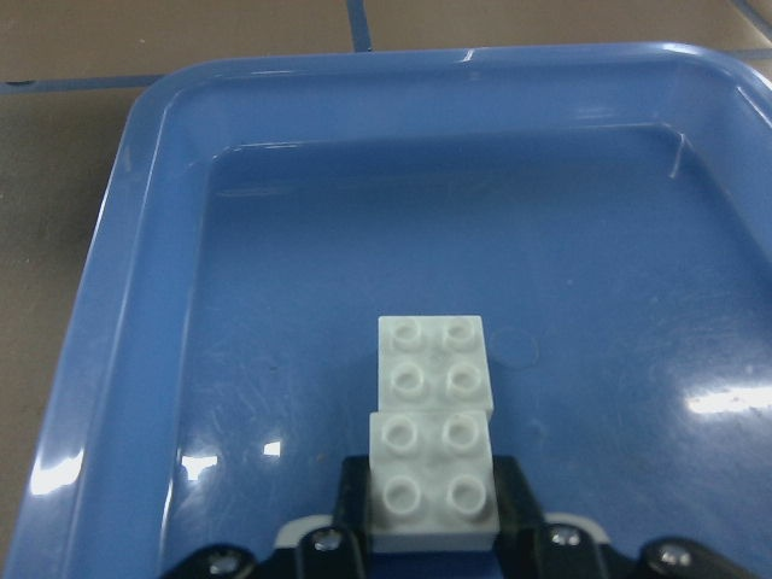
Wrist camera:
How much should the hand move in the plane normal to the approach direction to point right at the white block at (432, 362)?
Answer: 0.1 cm right / 3.6 cm up.
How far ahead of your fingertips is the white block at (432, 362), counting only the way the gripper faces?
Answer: Approx. 0.7 cm.
